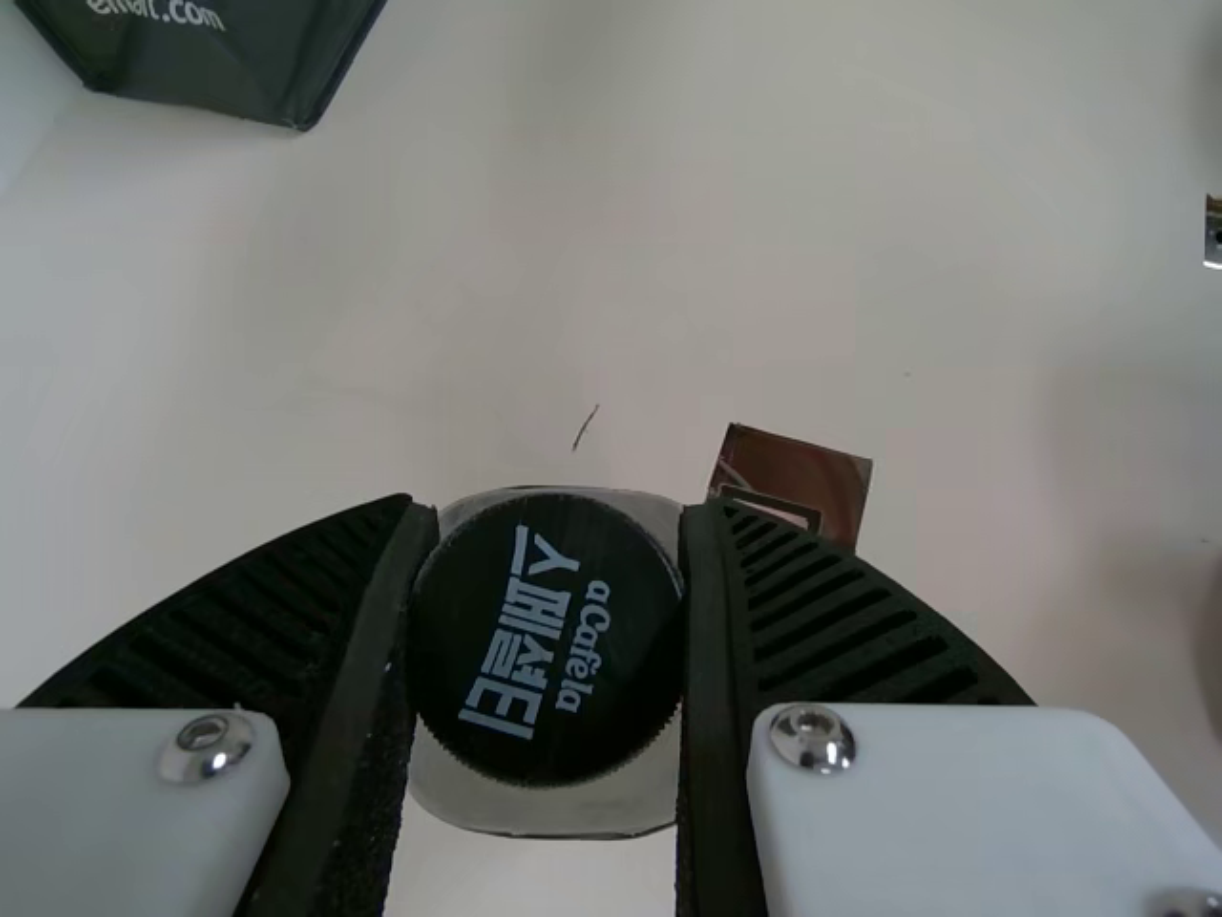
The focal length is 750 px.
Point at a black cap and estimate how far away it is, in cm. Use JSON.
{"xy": [545, 619], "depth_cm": 9.8}
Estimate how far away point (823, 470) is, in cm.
29.6
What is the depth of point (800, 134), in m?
0.36
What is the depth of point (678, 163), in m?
0.35
